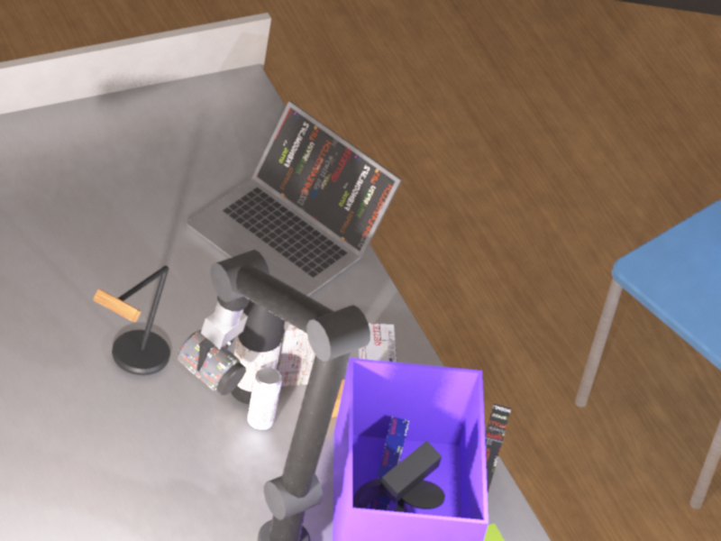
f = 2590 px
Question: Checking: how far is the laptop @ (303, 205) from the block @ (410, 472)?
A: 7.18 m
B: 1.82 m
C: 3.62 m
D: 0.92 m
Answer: D: 0.92 m

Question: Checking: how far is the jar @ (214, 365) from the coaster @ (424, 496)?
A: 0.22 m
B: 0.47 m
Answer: B: 0.47 m

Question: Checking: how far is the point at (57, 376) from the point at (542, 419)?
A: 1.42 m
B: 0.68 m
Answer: A: 1.42 m

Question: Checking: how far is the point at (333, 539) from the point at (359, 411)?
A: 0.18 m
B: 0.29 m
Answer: B: 0.29 m

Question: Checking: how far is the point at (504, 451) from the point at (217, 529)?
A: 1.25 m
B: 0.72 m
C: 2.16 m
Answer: A: 1.25 m

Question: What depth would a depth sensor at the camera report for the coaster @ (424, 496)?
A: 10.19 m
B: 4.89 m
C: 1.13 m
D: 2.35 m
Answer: B: 4.89 m

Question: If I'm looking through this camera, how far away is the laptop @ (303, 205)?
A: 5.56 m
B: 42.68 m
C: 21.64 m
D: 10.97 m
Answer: A: 5.56 m

